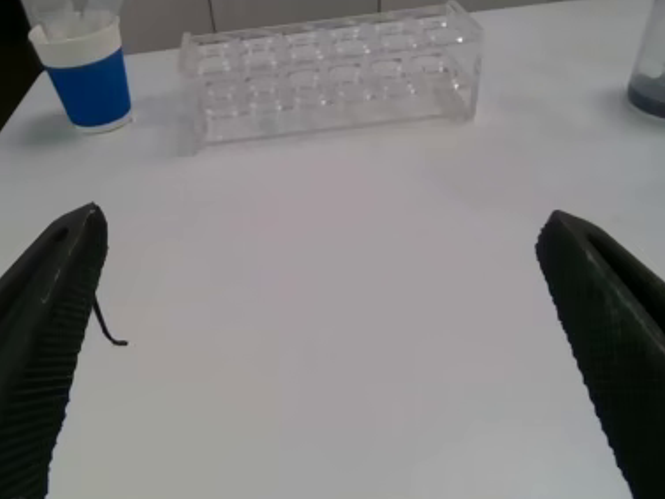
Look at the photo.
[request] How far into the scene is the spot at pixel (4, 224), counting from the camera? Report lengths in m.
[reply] 0.407 metres
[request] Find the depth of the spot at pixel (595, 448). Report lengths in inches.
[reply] 10.5 inches
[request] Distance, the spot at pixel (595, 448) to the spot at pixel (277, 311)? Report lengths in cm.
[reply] 17.1 centimetres
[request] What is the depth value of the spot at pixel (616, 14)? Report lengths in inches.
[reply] 25.4 inches
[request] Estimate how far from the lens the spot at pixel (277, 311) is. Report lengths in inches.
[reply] 13.2 inches
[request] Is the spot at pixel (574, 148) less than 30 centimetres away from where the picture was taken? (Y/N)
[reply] N
